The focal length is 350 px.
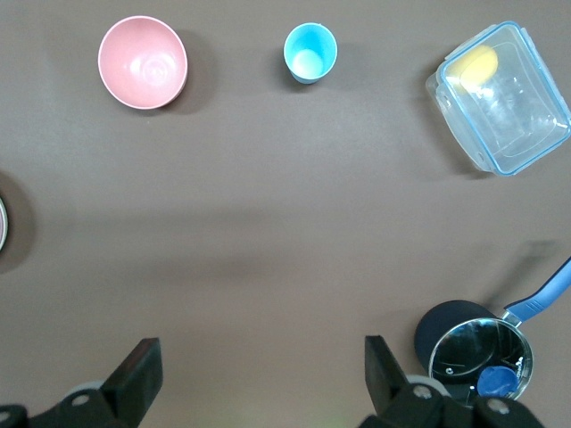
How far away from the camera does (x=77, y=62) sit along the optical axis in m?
0.565

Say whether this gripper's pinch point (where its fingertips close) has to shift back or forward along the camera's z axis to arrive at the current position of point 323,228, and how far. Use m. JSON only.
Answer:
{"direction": "forward", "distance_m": 0.442}

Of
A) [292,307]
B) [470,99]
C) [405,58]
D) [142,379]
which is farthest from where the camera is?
[292,307]

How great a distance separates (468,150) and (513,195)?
5.34 inches

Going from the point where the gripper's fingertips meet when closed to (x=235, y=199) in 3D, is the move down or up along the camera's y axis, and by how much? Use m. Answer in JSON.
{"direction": "up", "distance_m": 0.088}

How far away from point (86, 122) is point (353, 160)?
457 millimetres

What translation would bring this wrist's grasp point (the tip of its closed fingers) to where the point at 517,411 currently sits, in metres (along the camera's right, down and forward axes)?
(0.073, -0.007, -0.071)

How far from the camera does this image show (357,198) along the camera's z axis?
0.598 m

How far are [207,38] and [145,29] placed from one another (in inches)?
3.67

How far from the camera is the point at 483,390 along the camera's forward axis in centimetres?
52.5

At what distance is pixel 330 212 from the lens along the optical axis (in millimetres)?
602

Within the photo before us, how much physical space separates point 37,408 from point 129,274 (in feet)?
1.098

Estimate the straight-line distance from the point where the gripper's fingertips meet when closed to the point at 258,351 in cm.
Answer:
52.0

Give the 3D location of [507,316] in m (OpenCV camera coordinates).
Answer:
(0.363, 0.167, 0.565)

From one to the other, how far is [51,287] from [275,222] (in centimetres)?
42.8

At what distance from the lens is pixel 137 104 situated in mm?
545

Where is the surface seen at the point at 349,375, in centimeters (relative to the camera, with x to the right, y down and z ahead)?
(11.7, 30.5, 65.2)

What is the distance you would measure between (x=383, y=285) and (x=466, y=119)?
307mm

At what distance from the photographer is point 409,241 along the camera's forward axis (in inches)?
24.04

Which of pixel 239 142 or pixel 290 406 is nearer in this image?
pixel 239 142

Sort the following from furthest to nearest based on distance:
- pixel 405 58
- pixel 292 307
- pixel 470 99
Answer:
pixel 292 307, pixel 405 58, pixel 470 99

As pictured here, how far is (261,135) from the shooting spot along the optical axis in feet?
1.912

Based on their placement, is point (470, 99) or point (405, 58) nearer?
point (470, 99)

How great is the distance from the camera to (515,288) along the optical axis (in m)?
0.625

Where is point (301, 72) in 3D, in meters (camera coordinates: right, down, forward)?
(0.022, -0.231, 0.558)

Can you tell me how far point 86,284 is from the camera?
624mm

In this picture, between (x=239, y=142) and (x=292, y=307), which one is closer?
(x=239, y=142)
